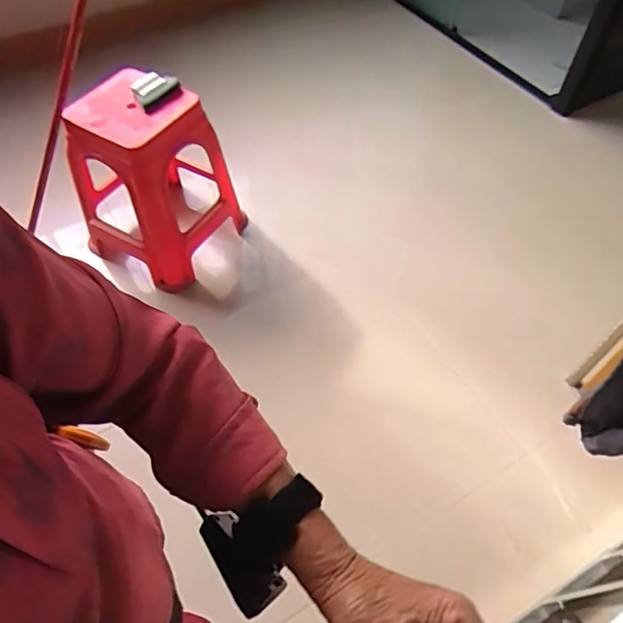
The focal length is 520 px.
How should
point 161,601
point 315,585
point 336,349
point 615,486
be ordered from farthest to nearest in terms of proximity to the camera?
point 336,349
point 615,486
point 161,601
point 315,585

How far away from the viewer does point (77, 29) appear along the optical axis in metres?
1.097

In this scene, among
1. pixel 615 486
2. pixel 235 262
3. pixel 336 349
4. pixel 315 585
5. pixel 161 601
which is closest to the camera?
pixel 315 585

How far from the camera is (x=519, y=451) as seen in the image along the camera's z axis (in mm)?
1242

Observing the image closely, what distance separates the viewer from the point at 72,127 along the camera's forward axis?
126.2cm

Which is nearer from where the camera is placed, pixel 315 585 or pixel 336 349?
pixel 315 585

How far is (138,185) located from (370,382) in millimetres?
770

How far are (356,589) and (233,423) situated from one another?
0.409 feet

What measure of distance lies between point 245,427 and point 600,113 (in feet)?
6.973

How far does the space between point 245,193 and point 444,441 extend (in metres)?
1.467

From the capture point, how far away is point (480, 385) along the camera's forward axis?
1.294 metres

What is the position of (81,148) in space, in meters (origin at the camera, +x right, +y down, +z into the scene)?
(-0.569, -0.404, 1.289)

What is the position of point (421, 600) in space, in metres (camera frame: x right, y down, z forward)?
(0.064, 0.168, 0.306)

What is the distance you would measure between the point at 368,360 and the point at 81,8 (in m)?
1.030

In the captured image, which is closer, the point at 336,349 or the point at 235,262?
the point at 336,349

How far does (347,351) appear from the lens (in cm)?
140.2

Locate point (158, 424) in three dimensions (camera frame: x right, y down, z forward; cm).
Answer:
(-10.4, 7.7, 35.4)

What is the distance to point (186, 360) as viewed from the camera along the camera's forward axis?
1.154ft

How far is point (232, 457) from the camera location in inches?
13.44

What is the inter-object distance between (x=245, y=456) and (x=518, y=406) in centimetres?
108.2

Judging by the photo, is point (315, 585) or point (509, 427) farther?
point (509, 427)

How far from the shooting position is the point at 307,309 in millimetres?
1452

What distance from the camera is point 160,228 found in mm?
1311
